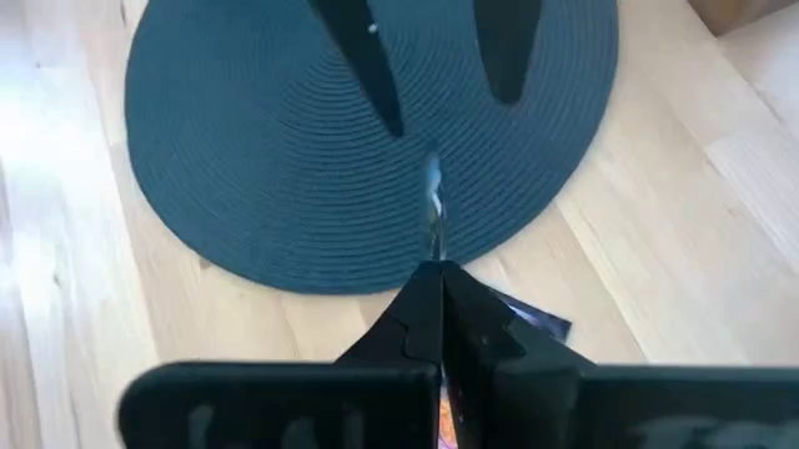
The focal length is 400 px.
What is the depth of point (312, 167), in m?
0.281
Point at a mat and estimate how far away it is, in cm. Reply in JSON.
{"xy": [251, 150], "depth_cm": 29.3}
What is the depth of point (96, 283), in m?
0.289
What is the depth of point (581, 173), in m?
0.250
